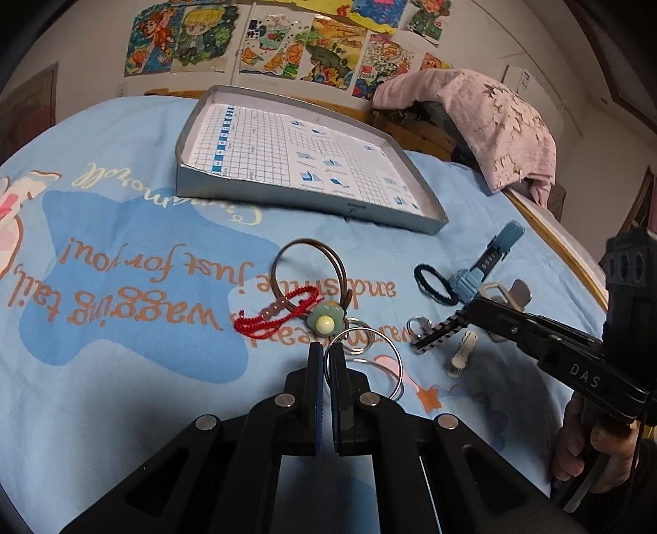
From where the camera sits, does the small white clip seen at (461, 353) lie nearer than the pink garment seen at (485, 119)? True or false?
true
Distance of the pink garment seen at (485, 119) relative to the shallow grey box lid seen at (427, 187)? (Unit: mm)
about 424mm
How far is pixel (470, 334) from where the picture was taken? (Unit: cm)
about 19.6cm
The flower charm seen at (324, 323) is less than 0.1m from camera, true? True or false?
false
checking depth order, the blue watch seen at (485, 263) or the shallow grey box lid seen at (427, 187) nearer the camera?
the blue watch
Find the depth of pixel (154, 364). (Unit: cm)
about 9.2cm
